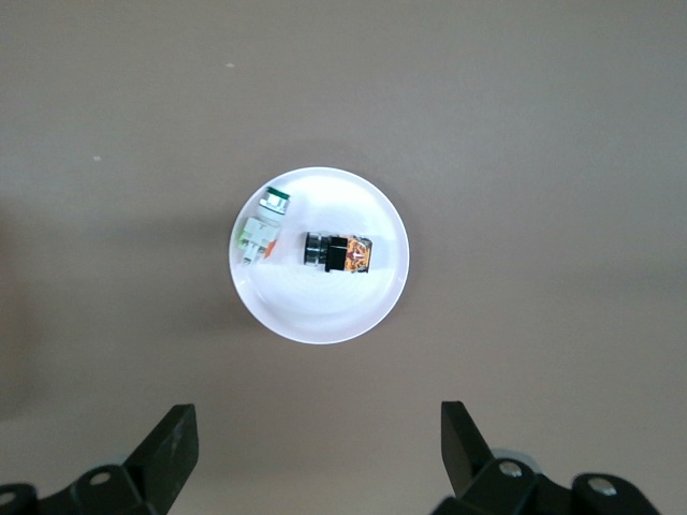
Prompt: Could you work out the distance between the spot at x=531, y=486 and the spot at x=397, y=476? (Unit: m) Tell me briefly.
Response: About 0.443 metres, straight-line.

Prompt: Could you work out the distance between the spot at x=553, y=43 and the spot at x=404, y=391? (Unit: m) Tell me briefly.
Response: About 0.396 metres, straight-line.

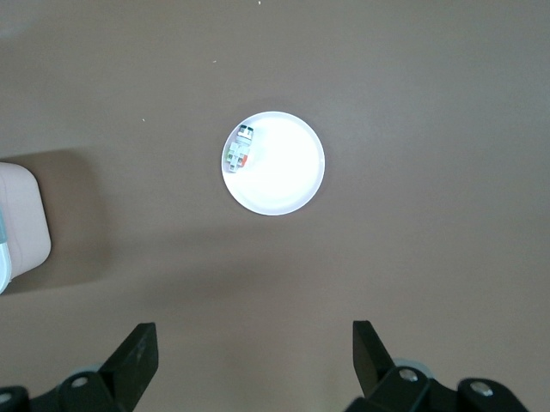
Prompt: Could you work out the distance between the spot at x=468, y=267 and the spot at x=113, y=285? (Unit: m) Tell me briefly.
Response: About 0.680 metres, straight-line.

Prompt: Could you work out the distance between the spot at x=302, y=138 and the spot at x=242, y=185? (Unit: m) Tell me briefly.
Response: About 0.138 metres, straight-line.

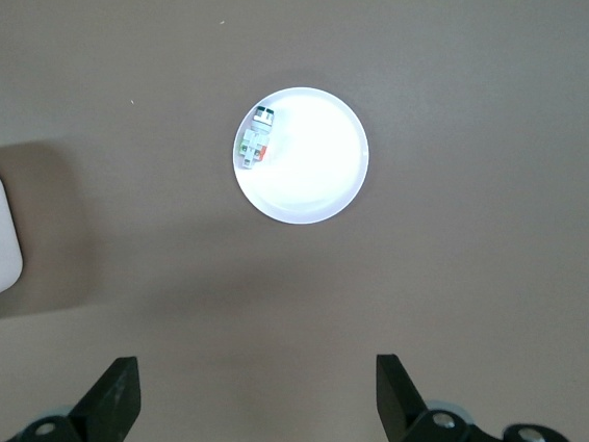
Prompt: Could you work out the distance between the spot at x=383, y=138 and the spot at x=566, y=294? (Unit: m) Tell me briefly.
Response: About 0.345 metres, straight-line.

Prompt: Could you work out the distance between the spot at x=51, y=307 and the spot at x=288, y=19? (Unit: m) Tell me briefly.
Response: About 0.556 metres, straight-line.

